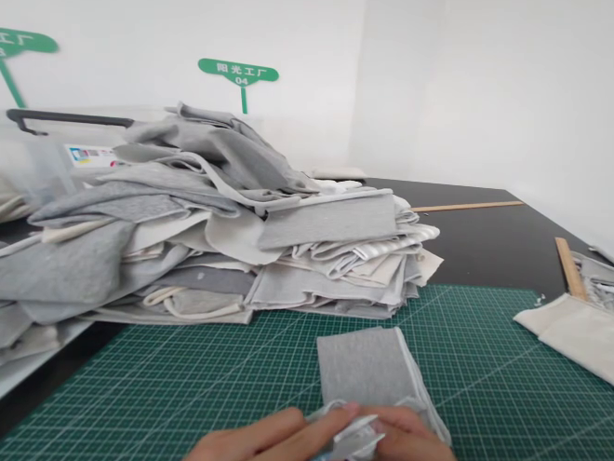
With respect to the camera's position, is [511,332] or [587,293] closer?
[511,332]

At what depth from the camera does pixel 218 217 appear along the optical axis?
435 millimetres

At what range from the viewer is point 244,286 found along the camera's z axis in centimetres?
46.9

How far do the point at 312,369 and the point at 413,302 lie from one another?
192 mm

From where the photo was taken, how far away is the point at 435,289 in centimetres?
48.5

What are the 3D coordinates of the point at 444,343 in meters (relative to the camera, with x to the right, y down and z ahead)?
(0.189, 0.205, 0.378)

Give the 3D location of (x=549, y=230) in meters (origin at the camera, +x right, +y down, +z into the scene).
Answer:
(0.713, 0.009, 0.698)

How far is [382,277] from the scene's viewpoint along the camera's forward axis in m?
0.383

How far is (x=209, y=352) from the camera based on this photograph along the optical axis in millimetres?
414

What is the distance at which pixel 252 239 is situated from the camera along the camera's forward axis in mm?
444

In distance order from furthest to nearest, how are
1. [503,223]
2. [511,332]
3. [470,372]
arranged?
[503,223]
[511,332]
[470,372]

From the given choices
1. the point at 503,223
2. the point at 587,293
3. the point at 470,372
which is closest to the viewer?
the point at 470,372

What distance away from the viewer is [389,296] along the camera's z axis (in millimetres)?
403

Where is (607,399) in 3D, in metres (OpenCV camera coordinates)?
(0.353, 0.271, 0.284)

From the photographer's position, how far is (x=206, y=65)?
4.341 feet

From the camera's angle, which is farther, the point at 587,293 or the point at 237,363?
the point at 587,293

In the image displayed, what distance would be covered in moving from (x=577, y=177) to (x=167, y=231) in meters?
1.388

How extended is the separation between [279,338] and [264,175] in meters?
0.323

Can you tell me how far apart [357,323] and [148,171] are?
38.7cm

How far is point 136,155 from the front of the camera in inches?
17.24

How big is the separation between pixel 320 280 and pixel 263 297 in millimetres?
83

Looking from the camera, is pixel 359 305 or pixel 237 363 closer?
pixel 237 363

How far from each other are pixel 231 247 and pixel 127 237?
0.117 metres
